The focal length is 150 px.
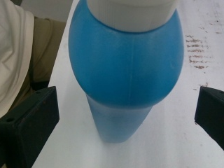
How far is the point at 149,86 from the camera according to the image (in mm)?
58

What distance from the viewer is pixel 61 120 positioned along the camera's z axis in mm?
210

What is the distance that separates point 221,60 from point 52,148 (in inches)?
11.87

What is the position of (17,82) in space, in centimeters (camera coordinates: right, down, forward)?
(-19.6, -0.4, 31.3)

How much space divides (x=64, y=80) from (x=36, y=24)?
0.231m

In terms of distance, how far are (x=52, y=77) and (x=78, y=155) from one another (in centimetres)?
12.2

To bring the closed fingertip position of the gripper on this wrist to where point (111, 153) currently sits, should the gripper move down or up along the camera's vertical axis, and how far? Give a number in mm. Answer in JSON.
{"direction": "down", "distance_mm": 82}

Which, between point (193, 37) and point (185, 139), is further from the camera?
point (193, 37)

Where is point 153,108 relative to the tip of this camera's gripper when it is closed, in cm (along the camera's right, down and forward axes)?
(5.1, 2.9, 10.9)

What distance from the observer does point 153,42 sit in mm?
52

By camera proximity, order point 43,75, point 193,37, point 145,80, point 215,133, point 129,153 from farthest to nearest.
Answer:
point 43,75 → point 193,37 → point 129,153 → point 215,133 → point 145,80

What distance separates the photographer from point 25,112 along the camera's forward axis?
6.6 centimetres

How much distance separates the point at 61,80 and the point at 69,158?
0.112 metres

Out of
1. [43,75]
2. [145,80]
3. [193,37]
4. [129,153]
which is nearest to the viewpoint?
[145,80]

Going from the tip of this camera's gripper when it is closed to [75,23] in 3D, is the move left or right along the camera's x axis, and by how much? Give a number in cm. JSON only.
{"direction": "left", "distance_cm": 2.3}

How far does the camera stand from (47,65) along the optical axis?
0.384 m

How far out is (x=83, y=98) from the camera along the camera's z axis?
0.224 metres

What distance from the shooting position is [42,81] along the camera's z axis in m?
0.418

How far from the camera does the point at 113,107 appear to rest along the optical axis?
0.064 m

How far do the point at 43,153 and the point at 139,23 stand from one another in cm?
20.3

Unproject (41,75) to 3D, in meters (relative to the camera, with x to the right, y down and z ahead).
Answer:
(-0.183, -0.023, 0.392)

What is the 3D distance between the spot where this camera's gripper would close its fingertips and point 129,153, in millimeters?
117

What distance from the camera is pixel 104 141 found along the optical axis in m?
0.198

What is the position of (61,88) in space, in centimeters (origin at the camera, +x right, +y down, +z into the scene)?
(-7.6, 0.7, 23.1)

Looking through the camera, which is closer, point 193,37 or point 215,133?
point 215,133

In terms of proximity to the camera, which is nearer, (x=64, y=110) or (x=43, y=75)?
(x=64, y=110)

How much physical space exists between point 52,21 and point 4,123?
41.4 cm
